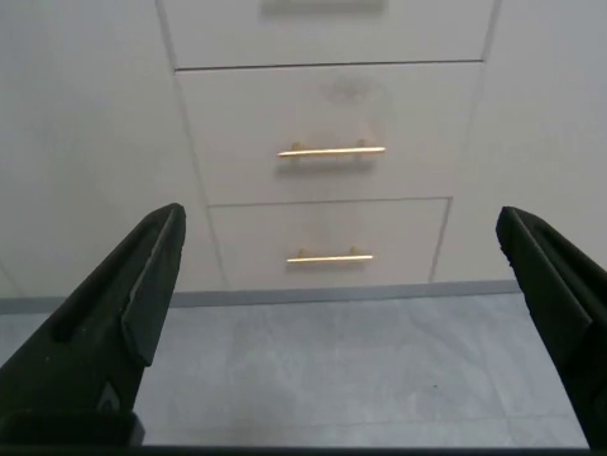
Q1. Distance from the surface at <404, 23> to the drawers located at <329, 139> (cm)?
A1. 18.8 cm

Q2. Camera distance of the drawers located at <329, 139> (cm)?
A2. 62.5 cm

Q3. How much distance separates the camera from the surface at <555, 208> (cm)?
A3. 73.2 cm

Q4. Tell me the distance from the viewpoint to the surface at <404, 23>. Report lengths in cm.
A4. 51.3 cm

Q5. Give me the depth of the surface at <257, 99>. Report lengths in cm.
A5. 57.8 cm

